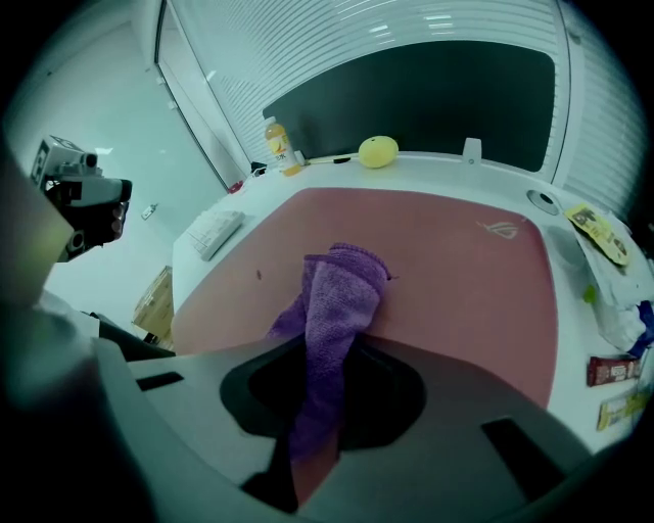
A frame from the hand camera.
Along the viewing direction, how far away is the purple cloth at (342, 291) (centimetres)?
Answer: 9cm
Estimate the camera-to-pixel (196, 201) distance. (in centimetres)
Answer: 124cm
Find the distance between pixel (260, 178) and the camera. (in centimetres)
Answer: 64cm
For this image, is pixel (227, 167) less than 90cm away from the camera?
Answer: nope
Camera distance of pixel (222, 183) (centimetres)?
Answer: 136cm
